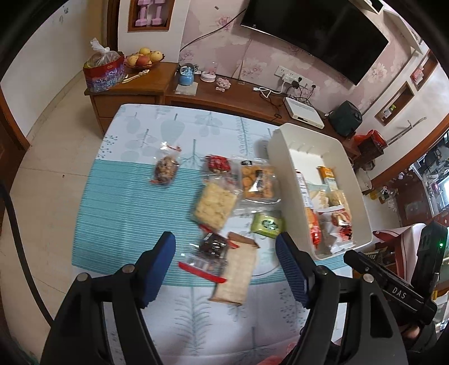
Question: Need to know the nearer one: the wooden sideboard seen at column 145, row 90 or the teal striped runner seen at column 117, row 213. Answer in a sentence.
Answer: Weighing the wooden sideboard seen at column 145, row 90 against the teal striped runner seen at column 117, row 213 for camera distance, the nearer is the teal striped runner.

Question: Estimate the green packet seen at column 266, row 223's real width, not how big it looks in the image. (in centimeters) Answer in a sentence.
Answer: A gripper closing on the green packet seen at column 266, row 223 needs an opening of about 4 cm.

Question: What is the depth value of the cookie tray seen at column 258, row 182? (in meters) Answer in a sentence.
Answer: From the viewpoint of this photo, the cookie tray seen at column 258, row 182 is 0.34 m away.

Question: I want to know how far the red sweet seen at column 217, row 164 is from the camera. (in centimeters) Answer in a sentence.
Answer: Measured from the camera, the red sweet seen at column 217, row 164 is 34 cm away.

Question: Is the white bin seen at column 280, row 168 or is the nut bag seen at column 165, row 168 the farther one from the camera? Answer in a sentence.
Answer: Between the nut bag seen at column 165, row 168 and the white bin seen at column 280, row 168, the one that lies farther from the camera is the white bin.

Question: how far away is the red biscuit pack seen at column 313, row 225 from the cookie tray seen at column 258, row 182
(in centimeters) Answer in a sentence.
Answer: The vector from the cookie tray seen at column 258, row 182 to the red biscuit pack seen at column 313, row 225 has a length of 14 cm.

